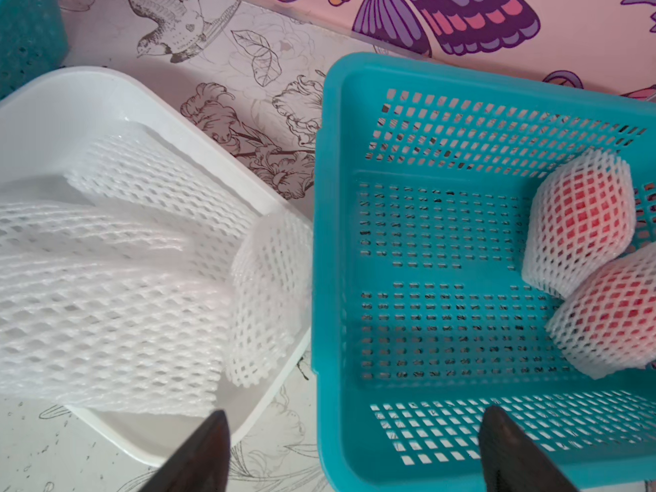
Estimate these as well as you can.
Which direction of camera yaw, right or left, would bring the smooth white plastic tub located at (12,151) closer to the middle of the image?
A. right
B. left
B
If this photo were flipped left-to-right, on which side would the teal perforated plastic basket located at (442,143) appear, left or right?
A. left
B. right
A
